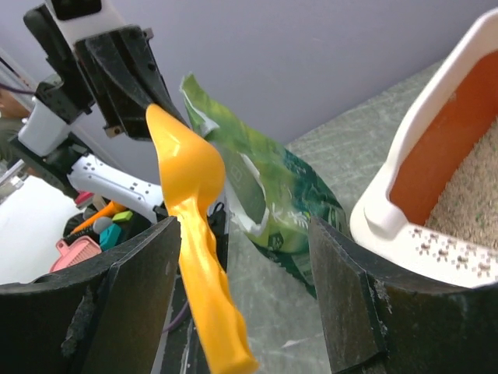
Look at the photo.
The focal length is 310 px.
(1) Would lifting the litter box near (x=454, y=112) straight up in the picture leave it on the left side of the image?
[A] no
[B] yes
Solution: A
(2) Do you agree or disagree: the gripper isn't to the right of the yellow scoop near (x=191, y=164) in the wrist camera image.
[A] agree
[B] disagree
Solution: B
